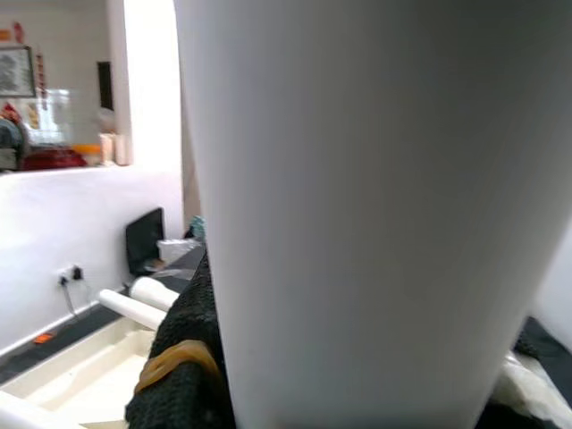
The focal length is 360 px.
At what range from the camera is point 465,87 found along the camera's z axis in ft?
0.131

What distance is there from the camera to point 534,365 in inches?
2.56

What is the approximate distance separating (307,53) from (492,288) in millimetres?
41

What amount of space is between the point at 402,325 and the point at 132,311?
58.3 cm

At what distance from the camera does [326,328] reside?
0.055 metres

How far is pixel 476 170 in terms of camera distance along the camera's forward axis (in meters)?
0.043

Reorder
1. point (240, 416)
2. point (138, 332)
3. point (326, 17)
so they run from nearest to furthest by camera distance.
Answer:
point (326, 17), point (240, 416), point (138, 332)

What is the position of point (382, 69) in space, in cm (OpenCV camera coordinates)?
(1.1, -1.6, 4.0)

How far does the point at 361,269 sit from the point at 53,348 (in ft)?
1.993

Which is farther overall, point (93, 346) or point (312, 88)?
point (93, 346)

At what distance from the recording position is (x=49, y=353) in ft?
1.648

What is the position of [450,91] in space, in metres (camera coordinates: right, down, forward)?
(0.018, -0.013, 0.040)

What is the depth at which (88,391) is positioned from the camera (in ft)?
1.460

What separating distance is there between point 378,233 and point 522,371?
4.3 cm

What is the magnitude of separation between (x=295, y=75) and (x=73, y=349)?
590mm

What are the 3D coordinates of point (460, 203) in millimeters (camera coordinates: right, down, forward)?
(22, -1, 45)

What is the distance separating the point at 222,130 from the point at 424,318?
0.040 meters

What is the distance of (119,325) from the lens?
1.769 feet

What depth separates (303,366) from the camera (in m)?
0.059

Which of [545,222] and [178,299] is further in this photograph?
[178,299]

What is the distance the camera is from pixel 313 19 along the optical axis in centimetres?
4.0

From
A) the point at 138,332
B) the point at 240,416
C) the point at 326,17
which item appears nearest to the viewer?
the point at 326,17

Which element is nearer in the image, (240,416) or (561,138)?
(561,138)
